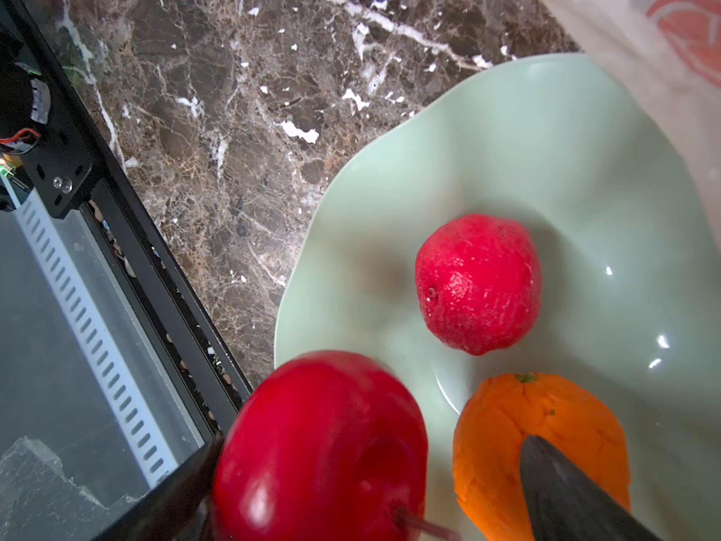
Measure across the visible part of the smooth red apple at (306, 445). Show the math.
Real size ≈ 5.2 cm
Opposite edges: (224, 445), (428, 445)
Size in pixels = 428 - 224 = 204 px
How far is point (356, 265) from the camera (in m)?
0.148
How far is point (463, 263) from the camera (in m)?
0.124
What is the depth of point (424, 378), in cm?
17.8
